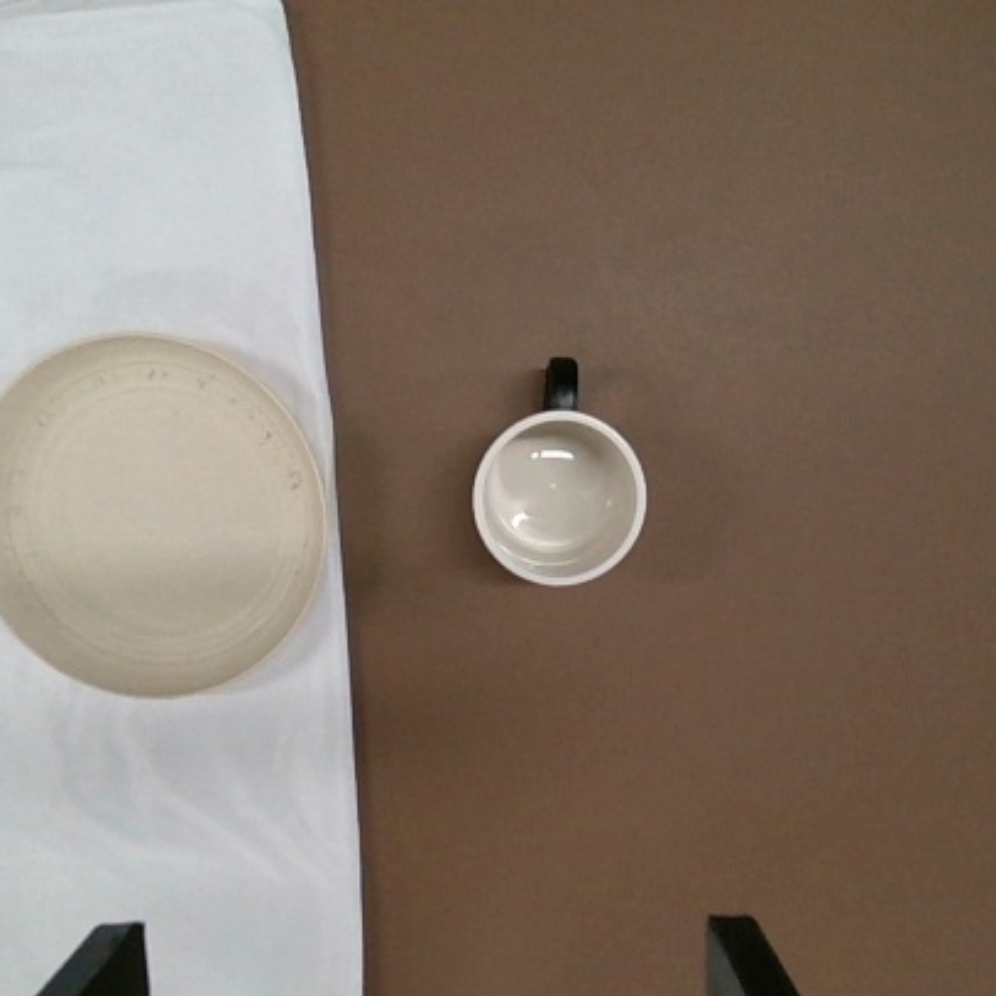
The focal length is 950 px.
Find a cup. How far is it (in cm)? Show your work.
Position in the image: (559, 483)
Edge pixels: (509, 570), (611, 426)
Span in pixels = sqrt((611 - 509)^2 + (570 - 426)^2) = 176 px
Real span ≈ 10.9 cm
Depth = focal length * real span / span in pixels = 950 * 10.9 / 176 = 58.8 cm
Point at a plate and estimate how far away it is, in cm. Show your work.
Position in the image: (145, 500)
Edge pixels: (145, 336), (145, 696)
Span in pixels = 696 - 336 = 360 px
Real span ≈ 22.7 cm
Depth = focal length * real span / span in pixels = 950 * 22.7 / 360 = 59.9 cm
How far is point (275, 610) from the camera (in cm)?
60.8
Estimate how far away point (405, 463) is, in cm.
60.5
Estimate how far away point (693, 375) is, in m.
0.594
